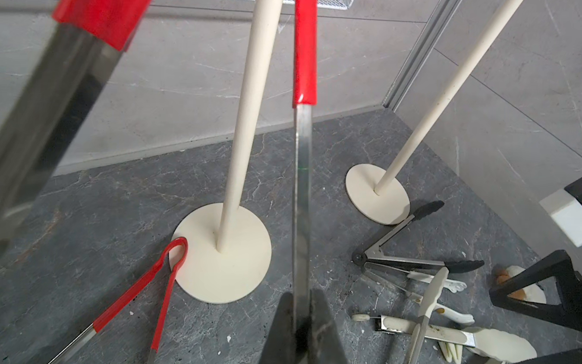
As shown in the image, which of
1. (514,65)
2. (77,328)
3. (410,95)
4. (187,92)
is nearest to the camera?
(77,328)

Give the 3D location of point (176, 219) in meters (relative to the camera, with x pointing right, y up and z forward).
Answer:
(-0.165, -0.048, 0.439)

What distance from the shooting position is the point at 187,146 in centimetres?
52.4

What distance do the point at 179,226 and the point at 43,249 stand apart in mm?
150

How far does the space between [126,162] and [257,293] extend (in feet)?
0.921

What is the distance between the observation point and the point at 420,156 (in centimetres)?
70.0

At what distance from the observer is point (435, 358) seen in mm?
424

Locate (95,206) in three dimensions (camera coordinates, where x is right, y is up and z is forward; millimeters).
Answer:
(-268, -29, 417)

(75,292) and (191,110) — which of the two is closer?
(75,292)

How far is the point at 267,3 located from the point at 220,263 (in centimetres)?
32.3

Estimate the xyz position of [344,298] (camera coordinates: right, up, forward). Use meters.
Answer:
(0.079, -0.155, 0.438)

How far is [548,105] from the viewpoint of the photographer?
0.557 meters

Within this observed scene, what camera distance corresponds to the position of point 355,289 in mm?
449

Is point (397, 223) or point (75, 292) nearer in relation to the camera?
point (75, 292)

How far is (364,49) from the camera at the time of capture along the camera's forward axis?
62.0 cm

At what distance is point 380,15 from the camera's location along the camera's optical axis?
1.860 ft

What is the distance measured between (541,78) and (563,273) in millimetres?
474

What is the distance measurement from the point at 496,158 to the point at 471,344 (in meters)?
0.436

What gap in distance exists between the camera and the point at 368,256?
468mm

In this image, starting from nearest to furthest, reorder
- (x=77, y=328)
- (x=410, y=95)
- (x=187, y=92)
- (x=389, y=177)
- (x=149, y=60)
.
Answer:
(x=77, y=328) → (x=149, y=60) → (x=187, y=92) → (x=389, y=177) → (x=410, y=95)

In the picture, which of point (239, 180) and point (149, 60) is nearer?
point (239, 180)

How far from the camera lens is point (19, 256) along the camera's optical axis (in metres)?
0.361

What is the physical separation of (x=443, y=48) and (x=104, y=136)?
0.752 meters
